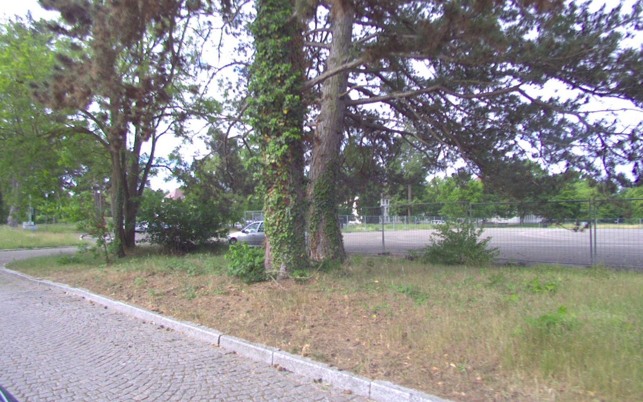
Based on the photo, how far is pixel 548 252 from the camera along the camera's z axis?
18.4m

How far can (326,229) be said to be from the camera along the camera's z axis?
9287 millimetres

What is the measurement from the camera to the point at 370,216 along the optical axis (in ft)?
54.2

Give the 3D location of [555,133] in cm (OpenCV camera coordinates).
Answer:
(647, -181, 1093)

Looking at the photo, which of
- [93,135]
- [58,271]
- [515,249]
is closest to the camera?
[58,271]

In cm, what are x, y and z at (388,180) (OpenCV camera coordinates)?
(246, -72, 1444)

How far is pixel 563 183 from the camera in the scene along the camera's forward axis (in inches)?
378

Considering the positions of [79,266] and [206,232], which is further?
[206,232]

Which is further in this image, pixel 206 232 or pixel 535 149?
pixel 206 232

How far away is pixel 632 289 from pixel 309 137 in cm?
614

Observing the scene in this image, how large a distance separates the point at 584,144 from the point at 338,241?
5.97m

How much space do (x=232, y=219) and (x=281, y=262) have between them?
988 centimetres

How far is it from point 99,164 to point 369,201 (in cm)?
1087

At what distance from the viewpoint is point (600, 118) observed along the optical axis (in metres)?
8.55

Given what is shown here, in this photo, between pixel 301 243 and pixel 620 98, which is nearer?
pixel 301 243

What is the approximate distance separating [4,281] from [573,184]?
14.8 m

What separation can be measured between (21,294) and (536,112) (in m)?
12.0

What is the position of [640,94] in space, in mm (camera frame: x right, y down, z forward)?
(6545, -2134, 8151)

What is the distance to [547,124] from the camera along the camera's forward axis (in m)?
8.98

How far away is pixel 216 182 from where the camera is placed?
1410cm

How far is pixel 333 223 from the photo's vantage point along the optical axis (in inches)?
370

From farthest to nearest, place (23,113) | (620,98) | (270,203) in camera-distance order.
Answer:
1. (23,113)
2. (620,98)
3. (270,203)

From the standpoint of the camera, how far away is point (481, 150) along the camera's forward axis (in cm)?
1349
